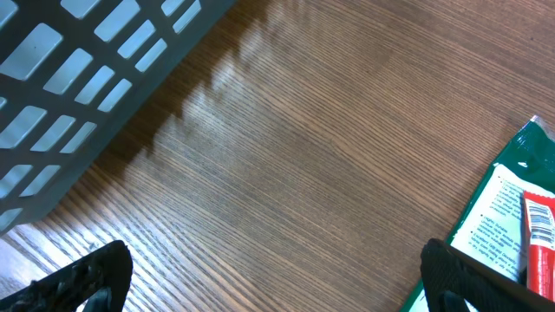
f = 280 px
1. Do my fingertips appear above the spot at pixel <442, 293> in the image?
Yes.
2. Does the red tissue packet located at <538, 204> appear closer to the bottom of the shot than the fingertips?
No.
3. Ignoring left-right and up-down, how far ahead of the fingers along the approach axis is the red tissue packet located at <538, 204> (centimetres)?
Approximately 10.0 centimetres.
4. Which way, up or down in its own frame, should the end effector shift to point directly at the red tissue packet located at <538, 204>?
Down.
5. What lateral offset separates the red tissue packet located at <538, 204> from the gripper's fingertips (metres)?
Right by 0.193 metres.
